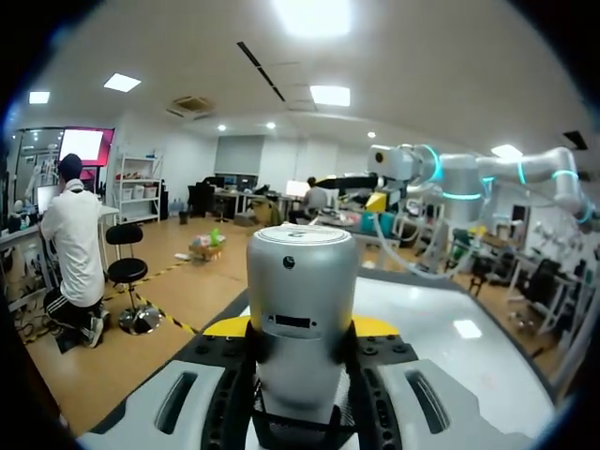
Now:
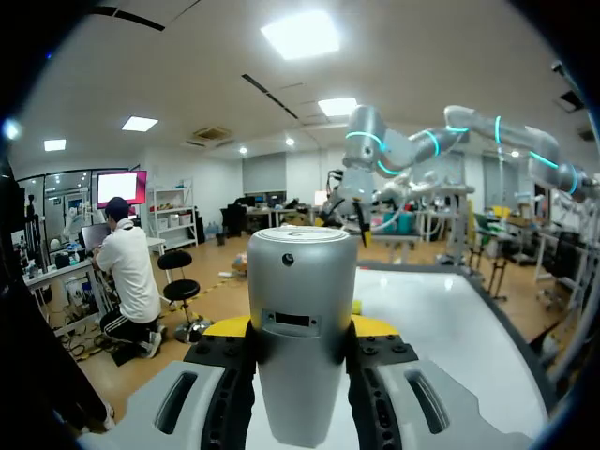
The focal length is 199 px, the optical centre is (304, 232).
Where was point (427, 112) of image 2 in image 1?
[420, 119]
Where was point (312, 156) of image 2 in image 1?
[291, 143]
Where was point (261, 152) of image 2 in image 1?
[239, 132]
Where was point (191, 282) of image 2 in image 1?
[139, 262]
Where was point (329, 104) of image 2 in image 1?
[321, 91]
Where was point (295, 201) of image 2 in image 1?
[266, 187]
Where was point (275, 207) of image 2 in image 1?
[244, 191]
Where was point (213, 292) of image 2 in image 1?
[165, 276]
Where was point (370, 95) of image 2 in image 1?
[367, 90]
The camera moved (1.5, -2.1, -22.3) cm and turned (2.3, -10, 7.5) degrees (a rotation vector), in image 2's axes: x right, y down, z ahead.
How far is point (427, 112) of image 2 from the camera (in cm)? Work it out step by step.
In image 1: (420, 119)
Lens distortion: too large to triangulate
Depth by eye ≈ 256.4 cm
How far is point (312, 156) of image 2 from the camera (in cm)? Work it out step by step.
In image 1: (291, 143)
Lens distortion: too large to triangulate
Depth by eye ≈ 506.4 cm
